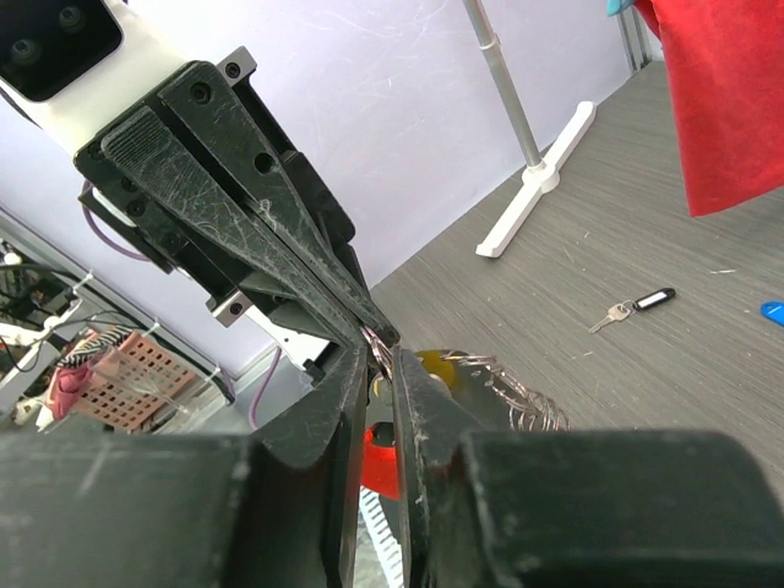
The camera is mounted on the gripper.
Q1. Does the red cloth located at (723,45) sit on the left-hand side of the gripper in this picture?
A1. no

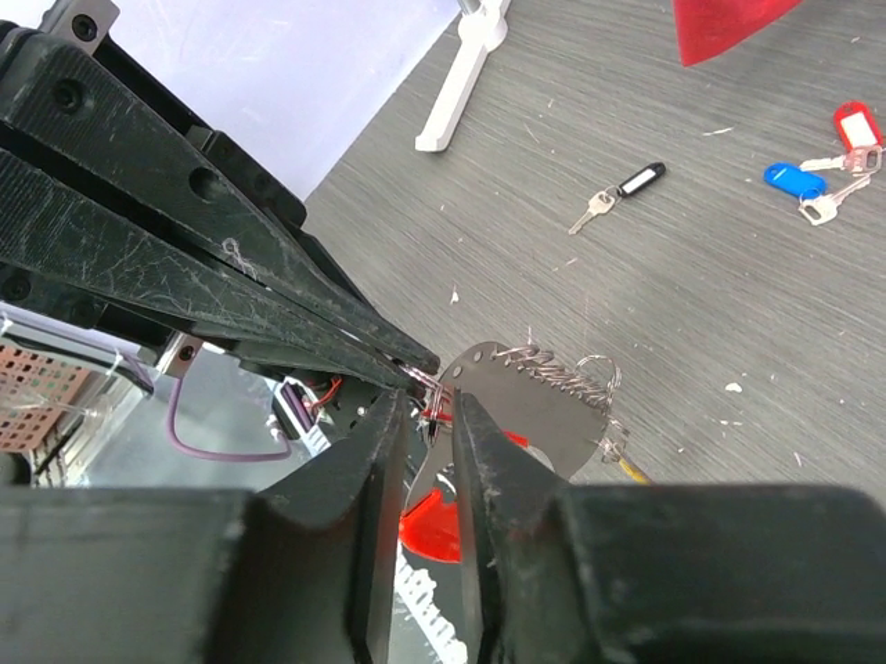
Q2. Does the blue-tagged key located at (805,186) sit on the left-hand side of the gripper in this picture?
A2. no

